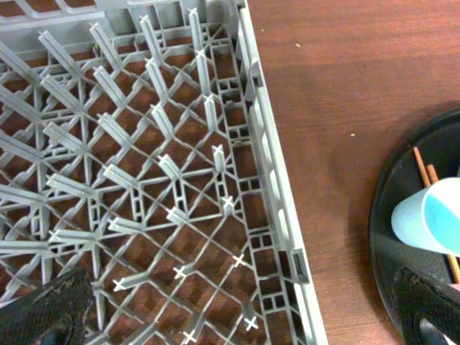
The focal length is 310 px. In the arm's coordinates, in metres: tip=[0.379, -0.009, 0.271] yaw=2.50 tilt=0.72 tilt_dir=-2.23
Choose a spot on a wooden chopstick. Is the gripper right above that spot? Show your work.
Wooden chopstick: at (453, 264)
Going straight down, the gripper lands at: (238, 265)
Error right in the image ~ 0.255 m
Error up in the image ~ 0.002 m
Image right, in the arm's axes = (cos(yaw), sin(yaw)) = (cos(2.50), sin(2.50)) = (-0.801, 0.598)
Image up, in the arm's axes = (-sin(yaw), cos(yaw)) = (-0.598, -0.801)
Move = error right * image right + error up * image up = 0.255 * (-0.801, 0.598) + 0.002 * (-0.598, -0.801) = (-0.205, 0.151) m
Target = tip + move = (0.379, -0.009) + (-0.205, 0.151) = (0.174, 0.142) m
Distance to move = sqrt((-0.205)**2 + 0.151**2) = 0.255 m
Lined up (within 0.02 m)? 0.255 >= 0.02, so no
